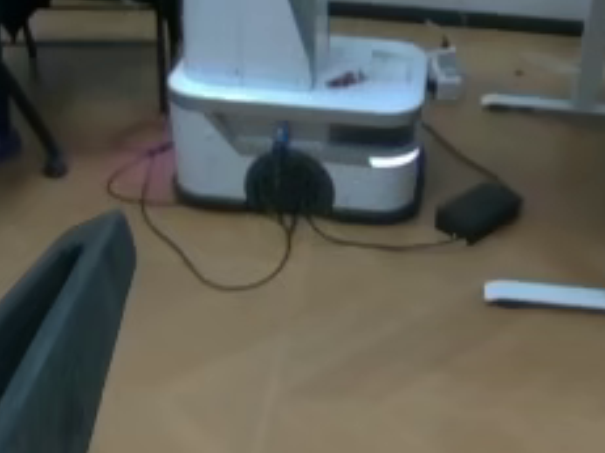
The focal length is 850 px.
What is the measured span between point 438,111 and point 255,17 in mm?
825

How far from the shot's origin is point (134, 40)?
2.865m

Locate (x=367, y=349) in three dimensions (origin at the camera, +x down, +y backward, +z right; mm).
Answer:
(234, -1592, 127)

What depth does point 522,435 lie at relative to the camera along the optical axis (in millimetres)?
1402

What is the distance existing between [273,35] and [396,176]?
0.401m

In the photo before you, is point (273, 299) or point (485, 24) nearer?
point (273, 299)

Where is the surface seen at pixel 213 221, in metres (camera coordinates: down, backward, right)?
(-0.009, -1.968, -0.196)

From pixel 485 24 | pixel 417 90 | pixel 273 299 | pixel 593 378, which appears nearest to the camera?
pixel 593 378

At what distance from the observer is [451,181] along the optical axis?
2129mm

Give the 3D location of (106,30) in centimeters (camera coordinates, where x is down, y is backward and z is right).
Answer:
(-64.6, -293.6, -63.8)

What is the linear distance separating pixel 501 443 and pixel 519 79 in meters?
1.598

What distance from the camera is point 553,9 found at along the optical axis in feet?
10.118

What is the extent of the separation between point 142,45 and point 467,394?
5.859 ft

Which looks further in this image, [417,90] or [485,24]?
[485,24]

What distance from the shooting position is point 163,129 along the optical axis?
2.347 m

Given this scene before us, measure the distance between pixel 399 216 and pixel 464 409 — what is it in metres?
0.608

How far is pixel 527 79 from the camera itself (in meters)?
2.703

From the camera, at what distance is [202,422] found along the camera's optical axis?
4.744ft

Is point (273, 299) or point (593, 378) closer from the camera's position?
point (593, 378)

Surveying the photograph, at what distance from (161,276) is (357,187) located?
47.2cm

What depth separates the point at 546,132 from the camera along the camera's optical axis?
236.6 centimetres

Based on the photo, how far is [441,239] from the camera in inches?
75.07

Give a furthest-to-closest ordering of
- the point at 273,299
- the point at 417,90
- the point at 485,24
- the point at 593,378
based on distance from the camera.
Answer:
the point at 485,24
the point at 417,90
the point at 273,299
the point at 593,378
